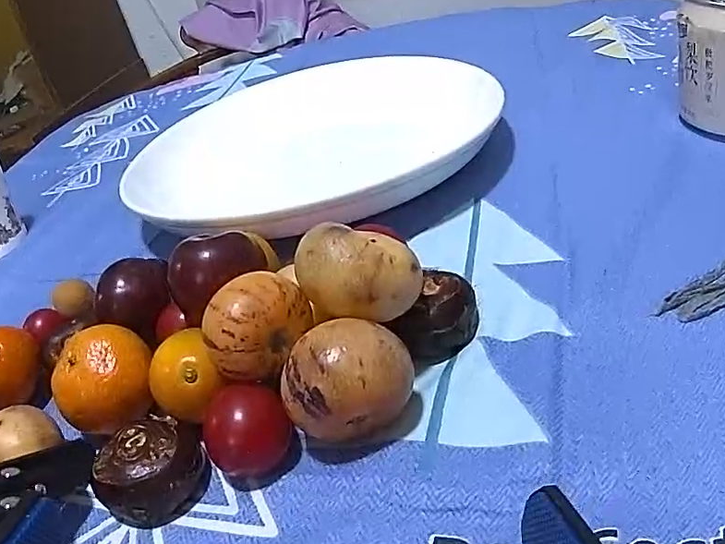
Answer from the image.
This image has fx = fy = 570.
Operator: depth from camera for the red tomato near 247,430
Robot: Somewhere near 18.7cm.
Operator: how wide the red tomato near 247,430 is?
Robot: I'd say 3.0cm.
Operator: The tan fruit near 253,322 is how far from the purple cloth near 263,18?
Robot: 114.4cm
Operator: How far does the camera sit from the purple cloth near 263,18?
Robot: Roughly 110.3cm.
